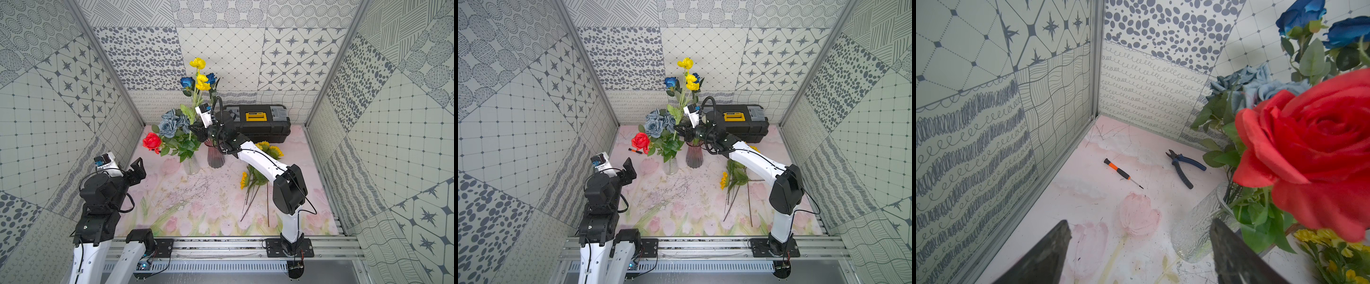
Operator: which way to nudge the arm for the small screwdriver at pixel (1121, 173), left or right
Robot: left
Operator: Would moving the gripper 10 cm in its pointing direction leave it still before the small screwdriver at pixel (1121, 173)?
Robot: Yes
